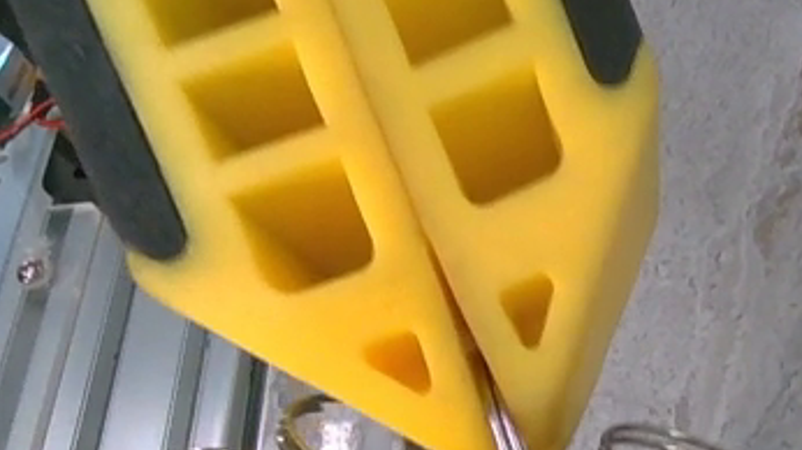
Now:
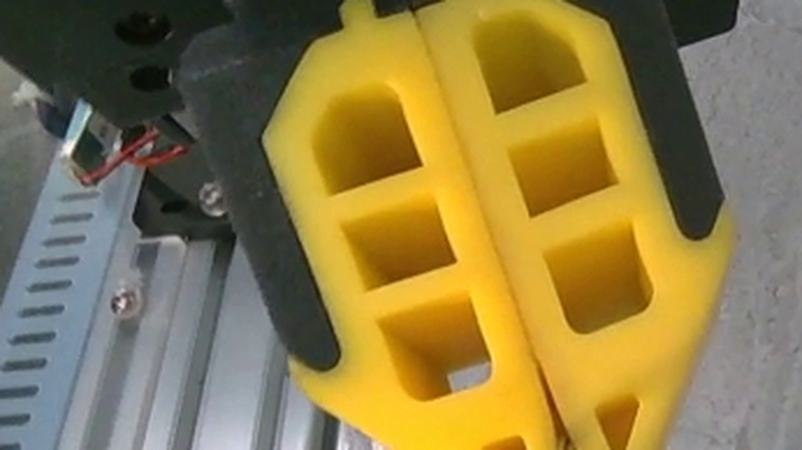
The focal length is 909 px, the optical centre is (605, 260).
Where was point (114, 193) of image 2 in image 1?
[24, 158]
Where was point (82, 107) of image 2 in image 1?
out of view
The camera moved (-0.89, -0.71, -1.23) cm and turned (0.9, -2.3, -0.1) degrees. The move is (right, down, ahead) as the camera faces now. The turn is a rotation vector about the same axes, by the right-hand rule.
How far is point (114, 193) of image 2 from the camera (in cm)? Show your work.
In image 1: (24, 158)
Lens distortion: small
Corrected for the turn = (24, 158) rotated by (-0.9, 2.3, 0.1) degrees = (75, 174)
Parallax in x = 75 − 114 = -39 px
Pixels from centre = 75 − 605 = -530 px
Depth = (focal length × move right − pixels from centre × move ahead) ÷ parallax = (909 × (-0.89) − (-530) × (-1.23)) ÷ (-39) = (-809.01 − 651.9) ÷ (-39) = -1460.91 ÷ (-39) = 37.5 cm
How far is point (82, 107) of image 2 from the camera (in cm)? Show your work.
In image 1: out of view, so can't triangulate
Estimated depth ≈ 39.4 cm
